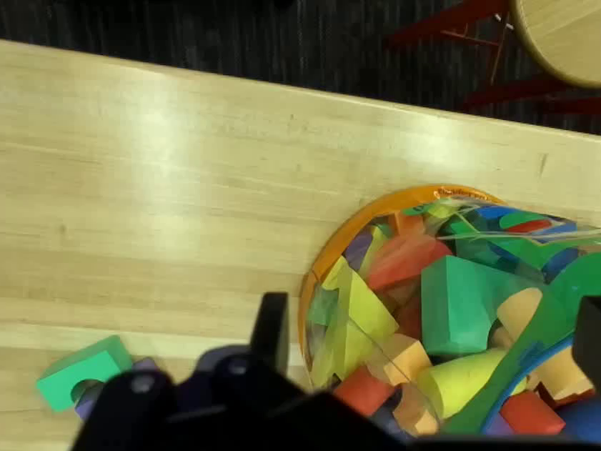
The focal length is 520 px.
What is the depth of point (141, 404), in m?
0.10
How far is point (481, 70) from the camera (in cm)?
154.3
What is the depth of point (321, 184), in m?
0.53
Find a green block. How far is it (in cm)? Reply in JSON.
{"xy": [97, 362], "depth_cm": 50.6}
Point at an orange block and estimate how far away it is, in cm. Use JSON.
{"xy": [364, 392], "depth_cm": 44.3}
